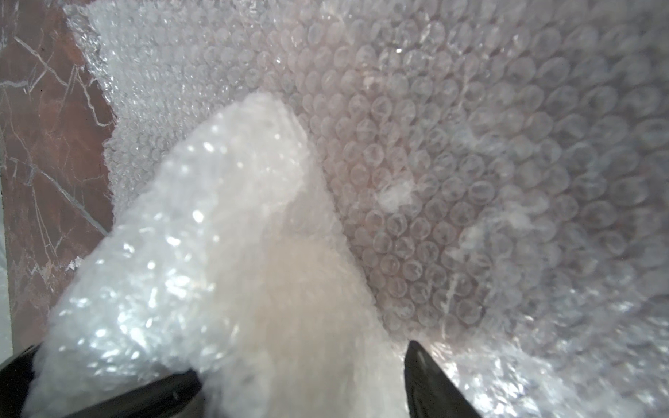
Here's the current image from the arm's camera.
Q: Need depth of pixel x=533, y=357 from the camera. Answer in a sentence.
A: From the viewpoint of this photo, pixel x=533, y=357 is 11 cm away.
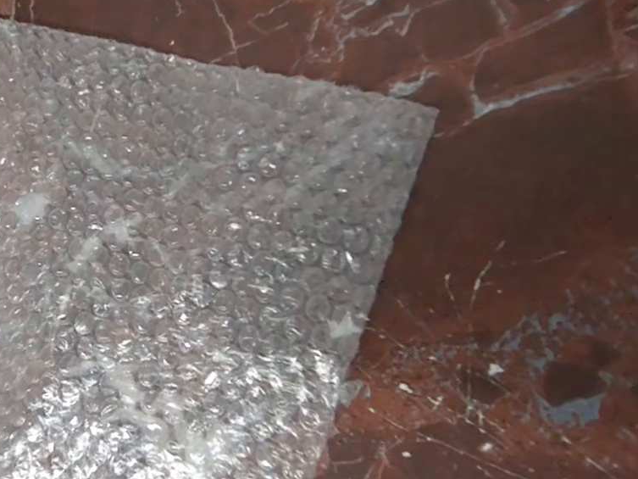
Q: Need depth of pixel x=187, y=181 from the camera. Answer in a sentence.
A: From the viewpoint of this photo, pixel x=187, y=181 is 25 cm away.
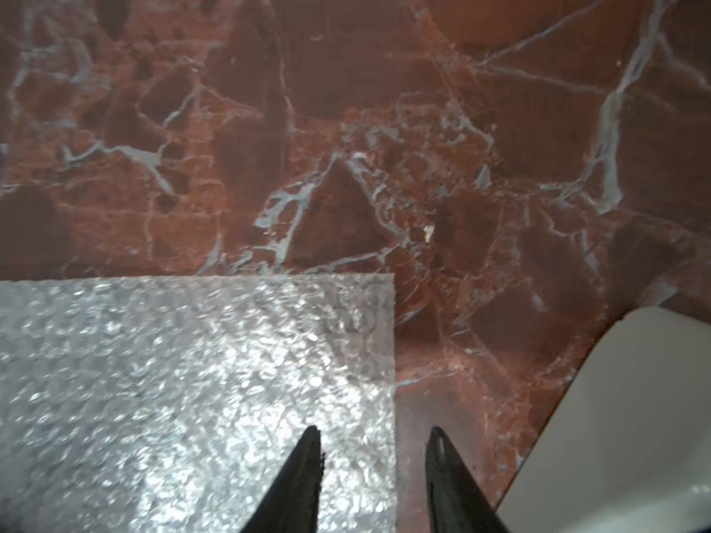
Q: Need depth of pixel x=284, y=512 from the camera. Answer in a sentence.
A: From the viewpoint of this photo, pixel x=284, y=512 is 6 cm away.
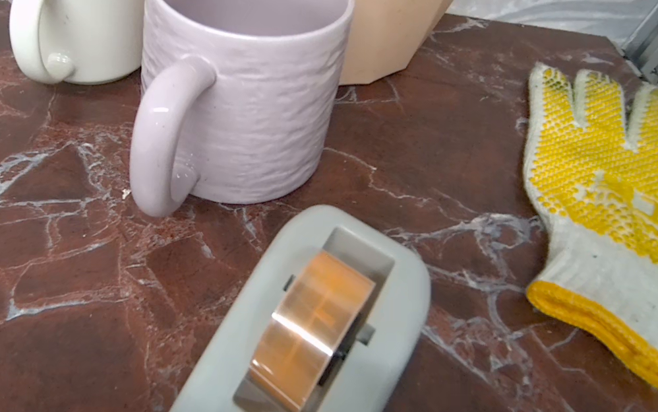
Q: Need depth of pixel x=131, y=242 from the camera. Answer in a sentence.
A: From the viewpoint of this photo, pixel x=131, y=242 is 19 cm away.
